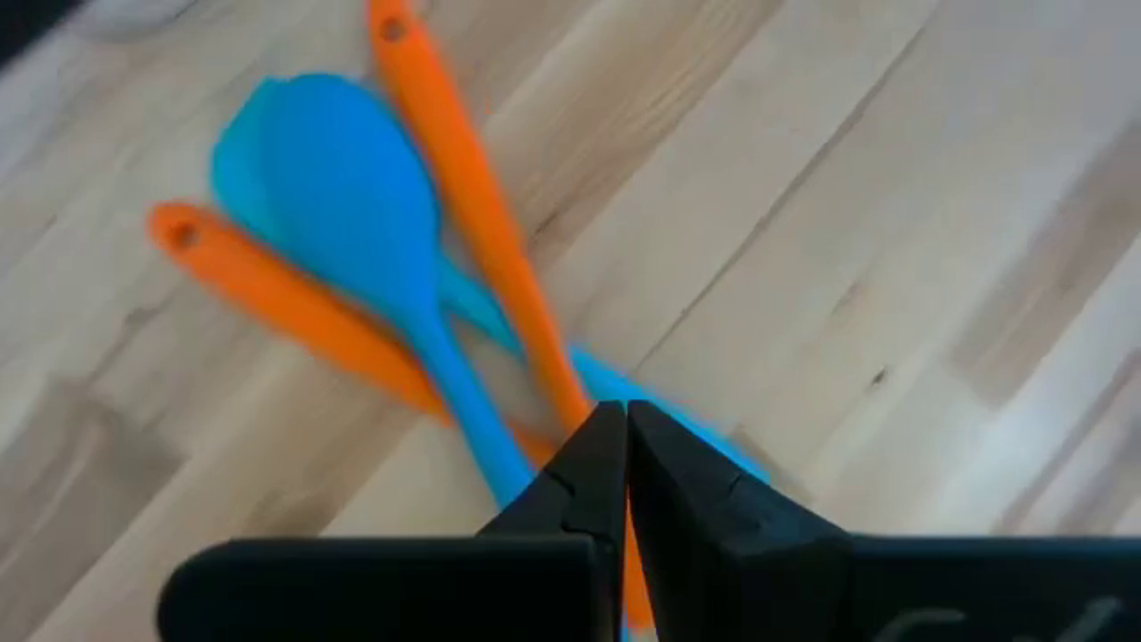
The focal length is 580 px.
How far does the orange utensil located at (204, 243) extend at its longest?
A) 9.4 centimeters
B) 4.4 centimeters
A)

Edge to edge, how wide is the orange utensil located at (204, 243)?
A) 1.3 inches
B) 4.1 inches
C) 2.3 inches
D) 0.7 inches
D)

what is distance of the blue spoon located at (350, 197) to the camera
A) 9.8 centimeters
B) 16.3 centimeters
B)

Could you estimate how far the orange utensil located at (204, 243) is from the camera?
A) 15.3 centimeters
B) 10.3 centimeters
A)

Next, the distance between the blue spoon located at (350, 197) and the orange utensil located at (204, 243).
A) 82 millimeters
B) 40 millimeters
B)

